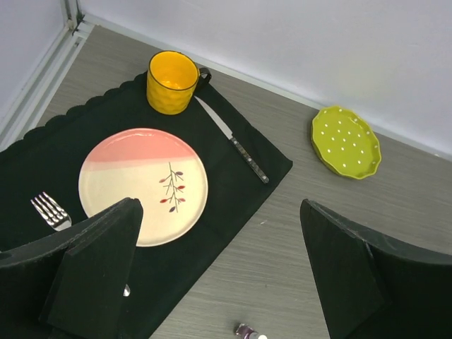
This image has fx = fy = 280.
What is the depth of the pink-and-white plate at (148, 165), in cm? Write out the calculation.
True size ≈ 20.9 cm
Opposite edges: (90, 151), (199, 216)
Size in the image = √((199 − 90)² + (216 − 151)²) = 127 px
Depth = focal length × true size / size in the image = 280 × 20.9 / 127 = 46.1 cm
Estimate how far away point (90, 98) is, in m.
0.51
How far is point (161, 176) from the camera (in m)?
0.48
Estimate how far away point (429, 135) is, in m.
0.76
